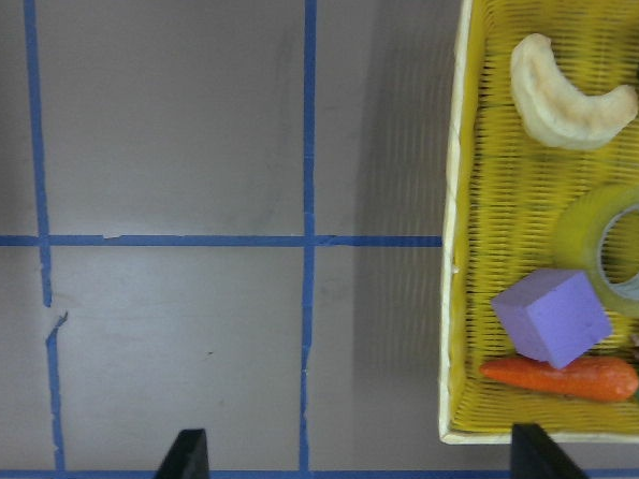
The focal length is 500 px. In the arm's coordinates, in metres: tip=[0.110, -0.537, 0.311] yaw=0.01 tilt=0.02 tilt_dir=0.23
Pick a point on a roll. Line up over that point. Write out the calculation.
Roll: pixel (582, 229)
Spot straight below the gripper: (327, 287)
Offset right in the image ~ 0.215 m
Offset up in the image ~ 0.052 m
Image right, in the arm's axes = (cos(yaw), sin(yaw)) = (cos(0.01), sin(0.01)) = (1.000, 0.010)
Image up, in the arm's axes = (-sin(yaw), cos(yaw)) = (-0.010, 1.000)
Move = offset right * image right + offset up * image up = 0.215 * (1.000, 0.010) + 0.052 * (-0.010, 1.000) = (0.214, 0.054) m
Target = tip + move = (0.110, -0.537) + (0.214, 0.054) = (0.324, -0.483) m
Distance to move = sqrt(0.214**2 + 0.054**2) = 0.221 m
Lined up already (within 0.02 m)? 0.221 >= 0.02, so no
